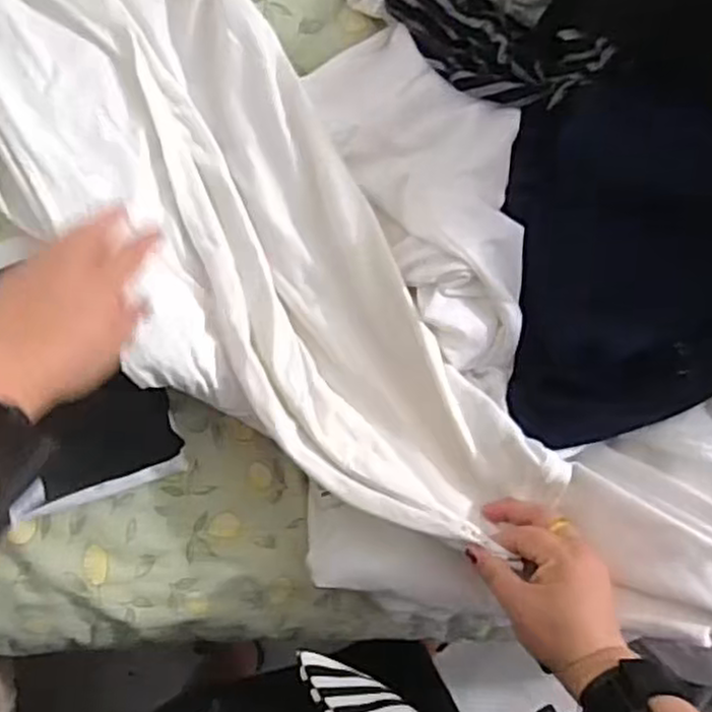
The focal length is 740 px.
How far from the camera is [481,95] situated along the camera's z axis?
60.0 centimetres

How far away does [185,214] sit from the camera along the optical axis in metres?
0.61

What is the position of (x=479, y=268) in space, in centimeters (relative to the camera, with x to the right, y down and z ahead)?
(9.0, -6.4, 55.4)

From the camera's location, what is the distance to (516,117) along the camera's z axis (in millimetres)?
590

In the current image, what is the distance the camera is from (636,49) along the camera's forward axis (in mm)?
518

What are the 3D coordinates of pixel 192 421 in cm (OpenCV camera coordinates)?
(-14.1, 5.6, 62.9)

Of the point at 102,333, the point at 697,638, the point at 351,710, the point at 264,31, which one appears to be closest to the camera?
the point at 351,710

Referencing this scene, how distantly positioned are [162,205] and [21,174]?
0.11m

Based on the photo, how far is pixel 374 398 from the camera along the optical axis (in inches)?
23.13

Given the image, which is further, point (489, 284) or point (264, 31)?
point (264, 31)

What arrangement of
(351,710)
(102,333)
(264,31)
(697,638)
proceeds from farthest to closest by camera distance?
(264,31) → (697,638) → (102,333) → (351,710)

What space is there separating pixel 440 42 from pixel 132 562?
19.48 inches

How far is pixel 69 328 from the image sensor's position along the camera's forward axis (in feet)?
1.31

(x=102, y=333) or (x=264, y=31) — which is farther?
(x=264, y=31)

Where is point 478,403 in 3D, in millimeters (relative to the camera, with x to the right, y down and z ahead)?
(92, 37, 562)

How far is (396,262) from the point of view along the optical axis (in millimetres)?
578

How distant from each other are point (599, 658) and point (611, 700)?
0.03 m

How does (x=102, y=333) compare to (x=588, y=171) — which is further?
(x=588, y=171)

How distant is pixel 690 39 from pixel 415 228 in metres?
0.22

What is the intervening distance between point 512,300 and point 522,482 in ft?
0.45

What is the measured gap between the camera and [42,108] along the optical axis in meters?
0.59

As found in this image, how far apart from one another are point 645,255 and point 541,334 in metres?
0.09

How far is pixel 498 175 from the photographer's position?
1.942 feet
